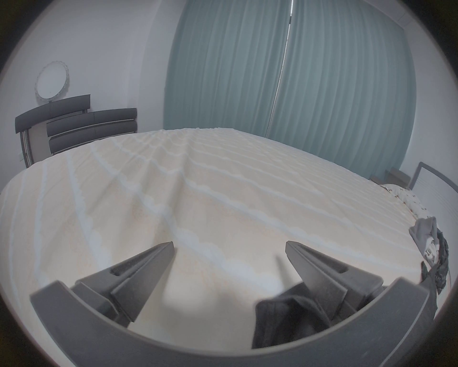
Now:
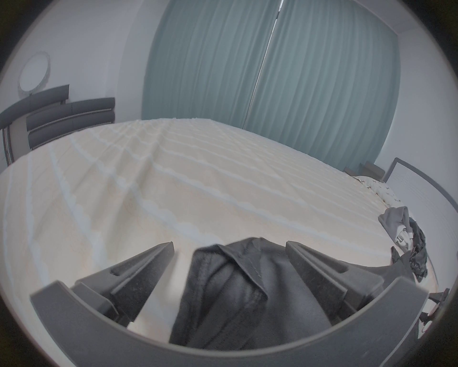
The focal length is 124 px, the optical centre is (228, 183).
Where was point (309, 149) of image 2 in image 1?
[334, 156]
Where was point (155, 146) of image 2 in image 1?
[184, 158]
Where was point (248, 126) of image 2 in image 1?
[271, 134]
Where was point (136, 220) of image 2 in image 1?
[174, 259]
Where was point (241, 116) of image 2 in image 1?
[263, 124]
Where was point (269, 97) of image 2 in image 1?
[291, 104]
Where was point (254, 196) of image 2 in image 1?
[302, 219]
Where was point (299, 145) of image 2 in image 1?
[323, 153]
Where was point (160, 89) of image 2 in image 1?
[180, 99]
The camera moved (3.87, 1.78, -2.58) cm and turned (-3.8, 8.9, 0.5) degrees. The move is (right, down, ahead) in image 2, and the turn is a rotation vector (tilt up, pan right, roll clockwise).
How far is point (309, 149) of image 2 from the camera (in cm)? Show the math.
Same point in image 1: (334, 156)
Lens distortion: too large to triangulate
Depth: about 118.3 cm
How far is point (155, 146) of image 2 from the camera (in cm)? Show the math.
Same point in image 1: (184, 158)
Lens distortion: too large to triangulate
Depth: about 26.8 cm
